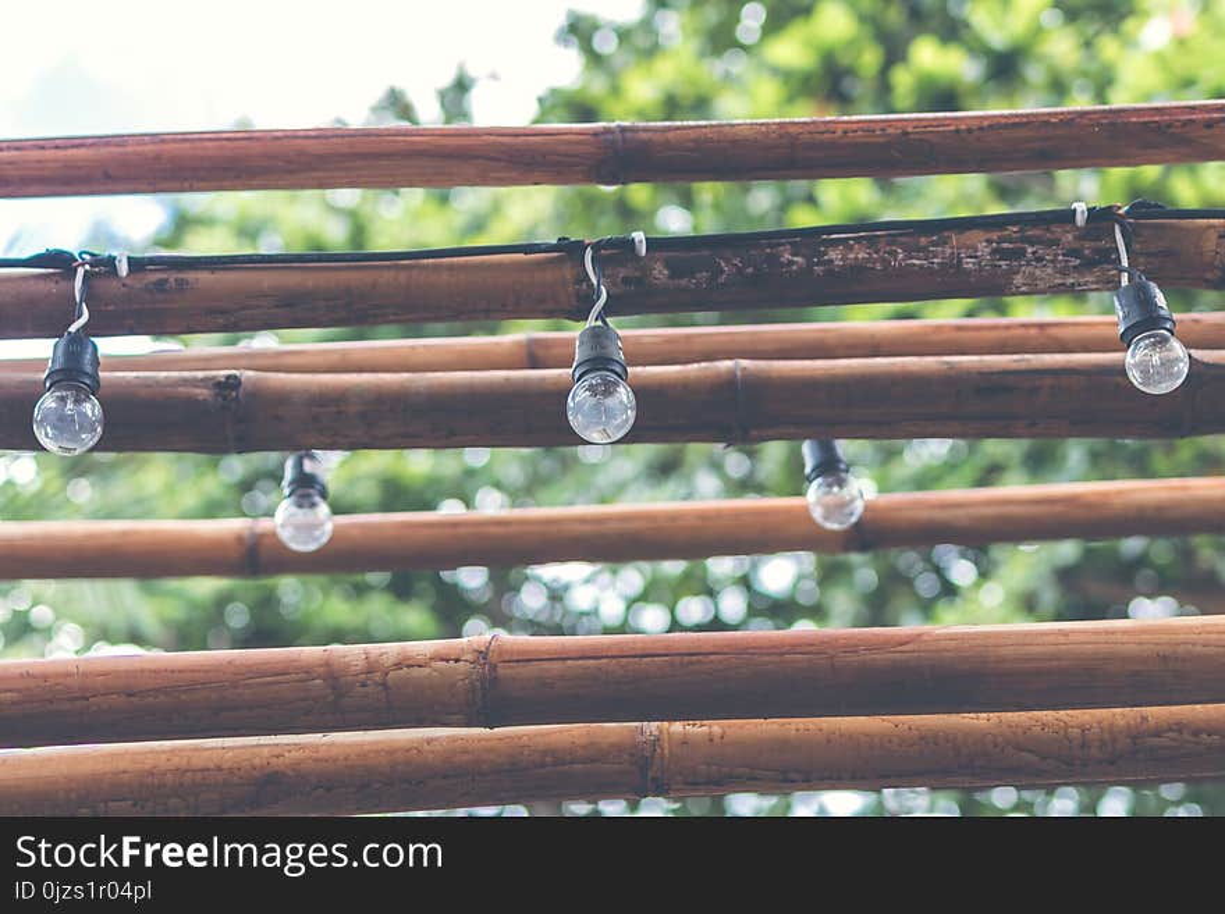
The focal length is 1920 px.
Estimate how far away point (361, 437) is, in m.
1.326
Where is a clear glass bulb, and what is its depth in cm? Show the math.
Location: (67, 419)
Edges: (66, 454), (70, 381)
Apparent span = √((70 − 66)² + (454 − 381)²) = 73 px
Physical span ≈ 4.7 cm
Depth = focal length × physical span ÷ apparent span = 1920 × 4.7 ÷ 73 = 123.6 cm
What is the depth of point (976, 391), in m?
1.335
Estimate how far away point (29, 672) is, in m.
1.274
